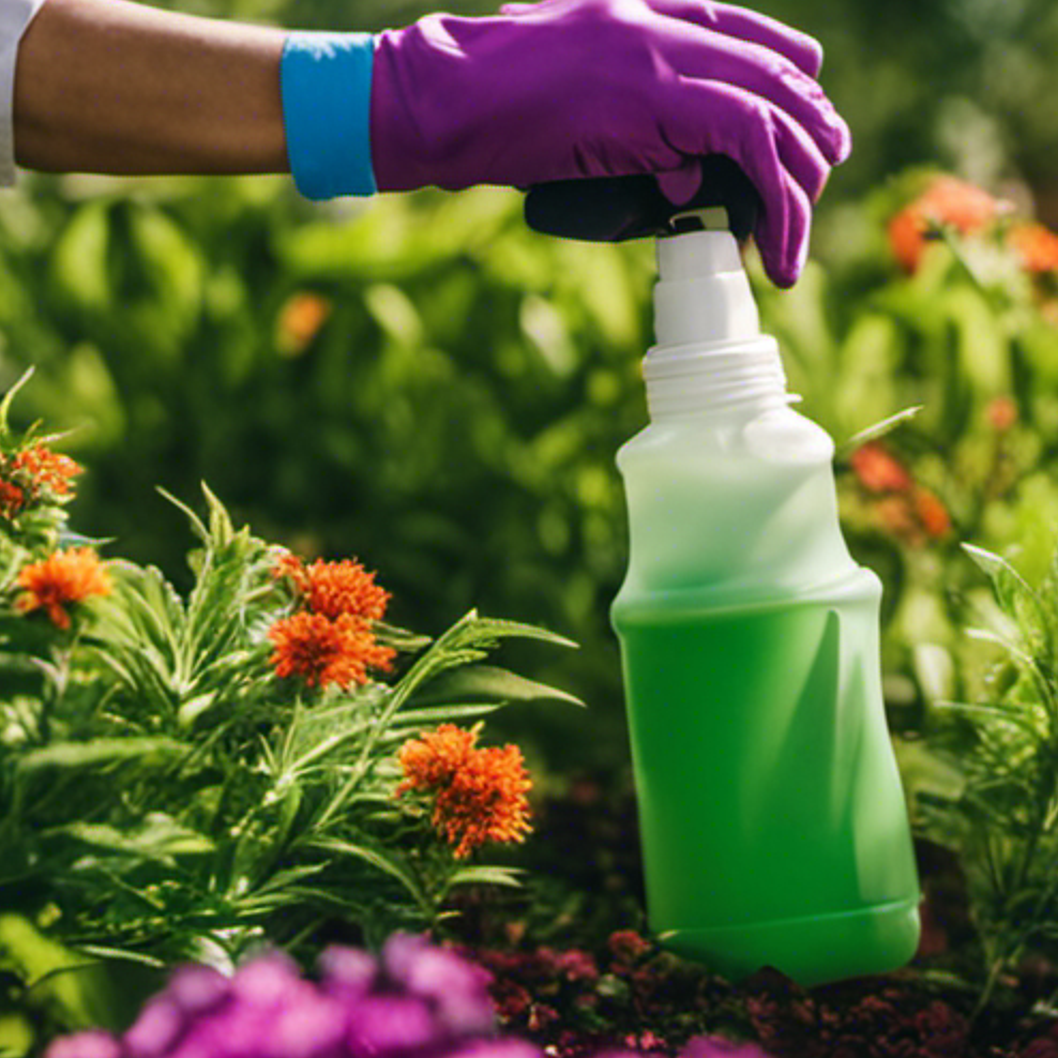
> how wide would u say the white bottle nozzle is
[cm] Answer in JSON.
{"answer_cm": 3.1}
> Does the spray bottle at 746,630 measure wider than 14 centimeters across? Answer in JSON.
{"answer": false}
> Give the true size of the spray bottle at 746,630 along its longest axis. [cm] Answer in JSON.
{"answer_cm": 25.7}
